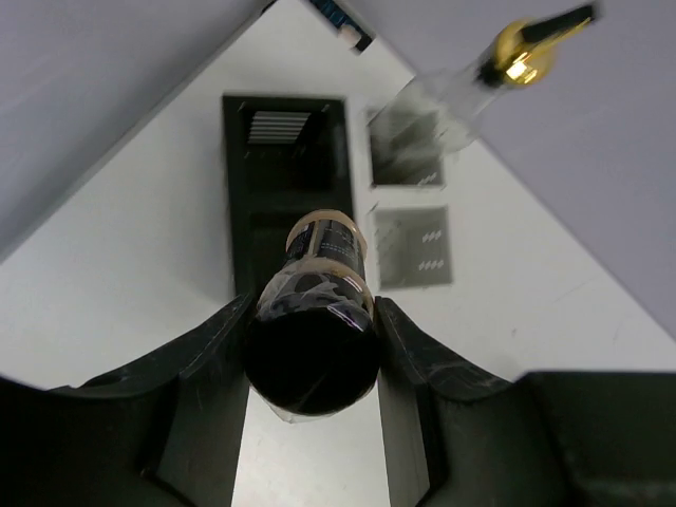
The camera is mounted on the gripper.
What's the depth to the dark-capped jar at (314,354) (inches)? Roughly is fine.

It's about 5in away.

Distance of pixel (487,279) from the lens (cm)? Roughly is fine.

Maybe 55cm.

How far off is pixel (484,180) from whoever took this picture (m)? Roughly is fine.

Its depth is about 0.56m.

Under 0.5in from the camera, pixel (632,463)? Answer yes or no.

no

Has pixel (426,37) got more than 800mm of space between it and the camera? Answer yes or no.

no

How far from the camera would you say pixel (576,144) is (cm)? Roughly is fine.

About 47cm.

